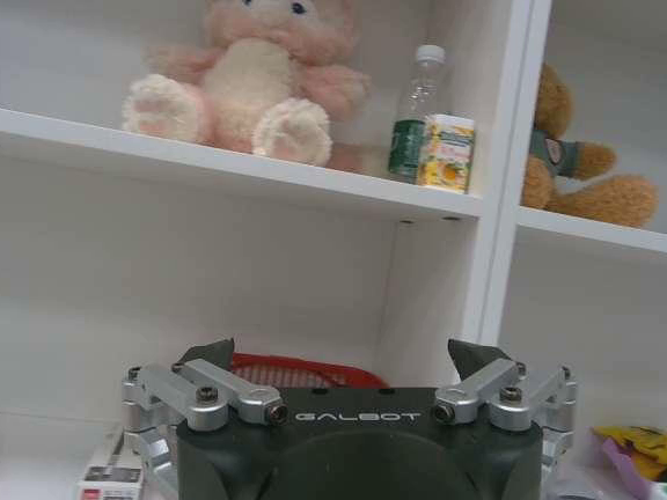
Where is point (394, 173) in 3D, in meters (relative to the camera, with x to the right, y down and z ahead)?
(0.068, -0.086, 0.506)

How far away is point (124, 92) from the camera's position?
56.9 centimetres

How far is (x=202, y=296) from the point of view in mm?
593

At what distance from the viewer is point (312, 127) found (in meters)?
0.392

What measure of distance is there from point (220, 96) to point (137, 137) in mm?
133

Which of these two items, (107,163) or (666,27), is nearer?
(107,163)

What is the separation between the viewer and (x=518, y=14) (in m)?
0.410

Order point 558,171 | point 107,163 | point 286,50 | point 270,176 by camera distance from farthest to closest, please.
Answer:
point 558,171
point 286,50
point 107,163
point 270,176

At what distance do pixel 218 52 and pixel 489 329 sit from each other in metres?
0.412

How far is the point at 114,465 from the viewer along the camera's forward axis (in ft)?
1.461

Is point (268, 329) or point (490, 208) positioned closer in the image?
point (490, 208)

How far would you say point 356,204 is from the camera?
47.1cm

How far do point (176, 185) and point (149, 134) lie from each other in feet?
0.627

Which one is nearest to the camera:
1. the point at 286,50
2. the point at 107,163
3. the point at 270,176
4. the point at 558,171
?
the point at 270,176

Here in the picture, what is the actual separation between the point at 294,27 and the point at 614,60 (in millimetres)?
514

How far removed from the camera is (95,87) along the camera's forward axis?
0.561 m

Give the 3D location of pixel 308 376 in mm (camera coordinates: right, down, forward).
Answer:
(-34, 171, 612)

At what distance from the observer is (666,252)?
455 mm

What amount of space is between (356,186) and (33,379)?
0.487m

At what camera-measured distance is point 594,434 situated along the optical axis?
71.1 centimetres

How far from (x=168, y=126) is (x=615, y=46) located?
0.680 m

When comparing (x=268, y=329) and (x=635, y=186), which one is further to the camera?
(x=268, y=329)

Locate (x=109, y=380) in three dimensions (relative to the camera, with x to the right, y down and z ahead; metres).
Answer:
(-0.290, 0.169, 0.575)
